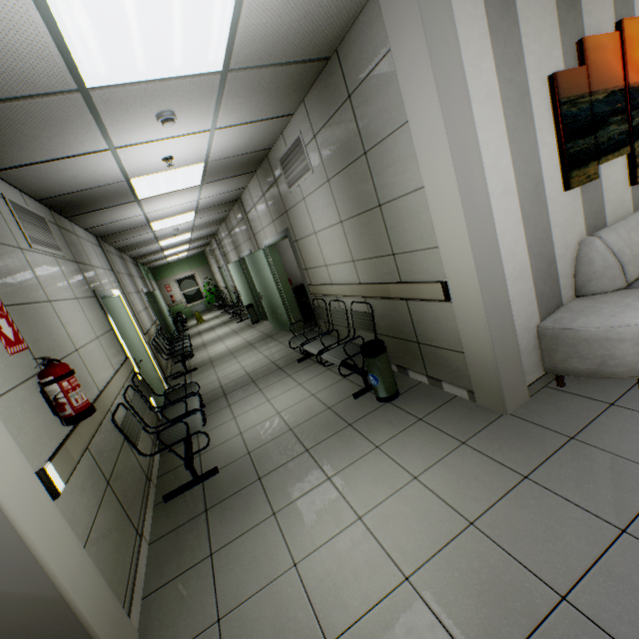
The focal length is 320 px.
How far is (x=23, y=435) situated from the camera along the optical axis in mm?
1749

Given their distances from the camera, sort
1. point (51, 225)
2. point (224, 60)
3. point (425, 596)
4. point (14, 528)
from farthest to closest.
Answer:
point (51, 225)
point (224, 60)
point (425, 596)
point (14, 528)

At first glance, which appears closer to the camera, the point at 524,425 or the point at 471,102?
the point at 471,102

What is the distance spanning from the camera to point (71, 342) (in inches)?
115

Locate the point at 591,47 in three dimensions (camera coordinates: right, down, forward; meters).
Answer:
(2.21, -2.21, 2.60)

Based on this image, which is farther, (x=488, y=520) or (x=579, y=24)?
(x=579, y=24)

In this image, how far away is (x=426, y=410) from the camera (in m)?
3.07

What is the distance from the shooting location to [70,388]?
6.97 feet

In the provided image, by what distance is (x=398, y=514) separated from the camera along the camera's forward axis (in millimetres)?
2115

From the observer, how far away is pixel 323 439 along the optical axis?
3.17 metres

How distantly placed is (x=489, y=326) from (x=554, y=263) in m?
0.95

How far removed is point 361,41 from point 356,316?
2.70 metres

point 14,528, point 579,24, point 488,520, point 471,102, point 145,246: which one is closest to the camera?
point 14,528

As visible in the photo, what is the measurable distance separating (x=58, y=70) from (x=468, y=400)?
3.90m

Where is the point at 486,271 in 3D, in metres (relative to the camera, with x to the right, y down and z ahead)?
(1.26, -0.37, 2.41)

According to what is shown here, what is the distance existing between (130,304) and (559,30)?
24.2 feet

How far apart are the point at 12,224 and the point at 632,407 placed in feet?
17.0

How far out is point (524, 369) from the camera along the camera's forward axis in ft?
8.99

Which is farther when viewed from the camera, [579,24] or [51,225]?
[51,225]

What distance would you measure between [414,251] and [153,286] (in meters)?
14.4

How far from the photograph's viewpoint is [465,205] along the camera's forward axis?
2.27 meters

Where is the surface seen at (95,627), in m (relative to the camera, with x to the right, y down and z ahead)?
(-1.12, 1.54, 1.60)

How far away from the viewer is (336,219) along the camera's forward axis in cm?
388
